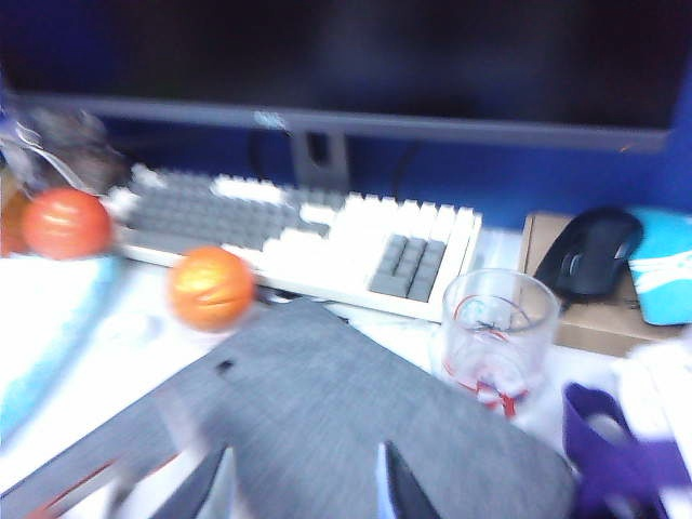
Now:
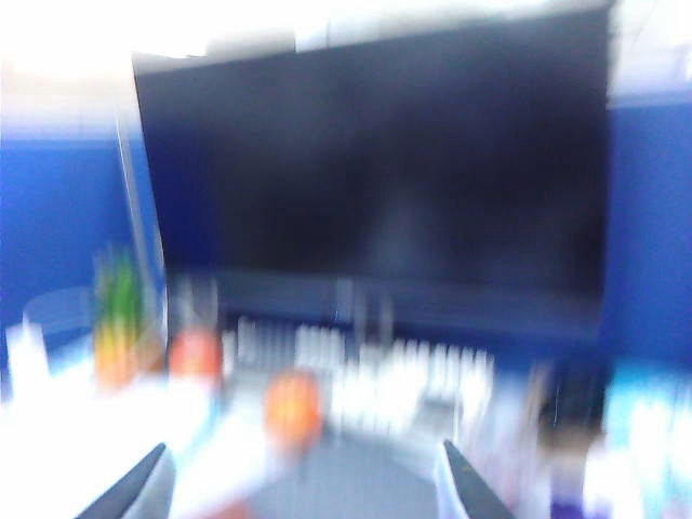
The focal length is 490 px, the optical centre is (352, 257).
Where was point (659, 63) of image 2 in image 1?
out of view
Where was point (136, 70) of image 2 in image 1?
out of view
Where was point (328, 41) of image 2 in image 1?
out of view
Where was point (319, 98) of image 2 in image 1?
out of view
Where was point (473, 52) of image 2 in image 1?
out of view
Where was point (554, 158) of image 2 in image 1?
out of view
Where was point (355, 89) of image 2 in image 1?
out of view
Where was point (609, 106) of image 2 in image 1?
out of view
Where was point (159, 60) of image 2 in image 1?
out of view
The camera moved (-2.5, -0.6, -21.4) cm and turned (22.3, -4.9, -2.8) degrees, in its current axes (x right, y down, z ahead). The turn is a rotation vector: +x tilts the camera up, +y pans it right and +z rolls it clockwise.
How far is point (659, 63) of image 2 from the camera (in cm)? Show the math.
Match in image 1: out of view, so can't triangulate
Depth ≈ 56.1 cm
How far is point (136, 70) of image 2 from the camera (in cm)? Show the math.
Match in image 1: out of view, so can't triangulate
Depth ≈ 70.0 cm
